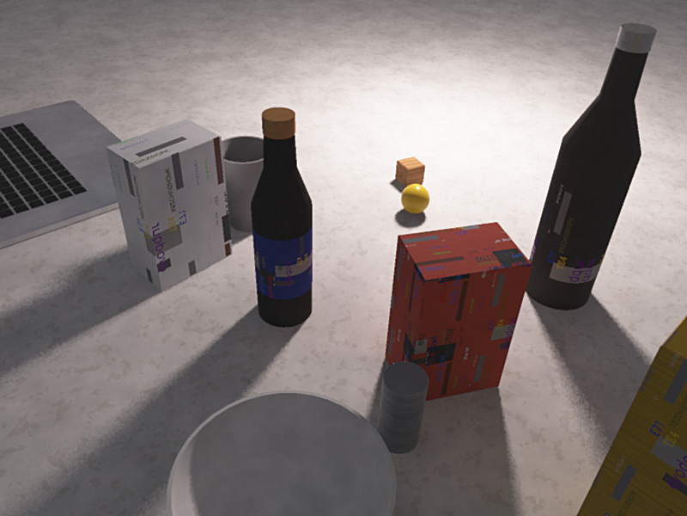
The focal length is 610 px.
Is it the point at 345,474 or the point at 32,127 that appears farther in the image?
the point at 32,127

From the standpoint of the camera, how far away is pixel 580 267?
0.654 meters

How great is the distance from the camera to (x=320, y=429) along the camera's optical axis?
514 millimetres

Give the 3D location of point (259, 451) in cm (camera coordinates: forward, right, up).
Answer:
(51.2, -7.0, -16.2)

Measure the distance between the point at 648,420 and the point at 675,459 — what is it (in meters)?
0.029

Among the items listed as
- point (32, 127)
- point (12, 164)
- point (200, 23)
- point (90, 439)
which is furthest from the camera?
point (200, 23)

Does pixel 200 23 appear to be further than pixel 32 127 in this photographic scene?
Yes

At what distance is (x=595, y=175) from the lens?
58.9 centimetres

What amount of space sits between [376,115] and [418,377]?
681 mm

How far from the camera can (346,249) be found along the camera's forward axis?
770 millimetres

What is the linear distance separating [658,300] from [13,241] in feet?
2.549

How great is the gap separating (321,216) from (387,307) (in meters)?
0.197

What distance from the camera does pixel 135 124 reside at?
103.0 cm

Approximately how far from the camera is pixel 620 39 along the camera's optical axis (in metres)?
0.542

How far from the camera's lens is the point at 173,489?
0.439 m

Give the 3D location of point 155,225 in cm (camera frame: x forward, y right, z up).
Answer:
(64.6, -19.9, 3.4)

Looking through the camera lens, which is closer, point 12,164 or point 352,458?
point 352,458

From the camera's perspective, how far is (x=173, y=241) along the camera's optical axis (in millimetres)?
674

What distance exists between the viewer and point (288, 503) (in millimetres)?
492

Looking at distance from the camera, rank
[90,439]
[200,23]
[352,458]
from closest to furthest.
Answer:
[352,458] → [90,439] → [200,23]

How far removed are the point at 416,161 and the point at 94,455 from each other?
57.9 centimetres

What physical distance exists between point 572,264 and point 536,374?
12.7cm

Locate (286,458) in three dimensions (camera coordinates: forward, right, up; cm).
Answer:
(51.5, -4.8, -16.9)
